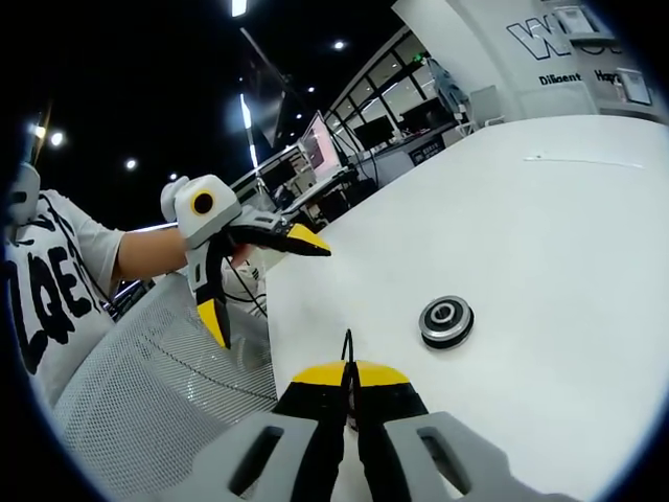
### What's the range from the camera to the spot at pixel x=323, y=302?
30.8 cm

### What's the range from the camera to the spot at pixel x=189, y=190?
18.3 cm

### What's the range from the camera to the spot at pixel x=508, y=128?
57.8 cm

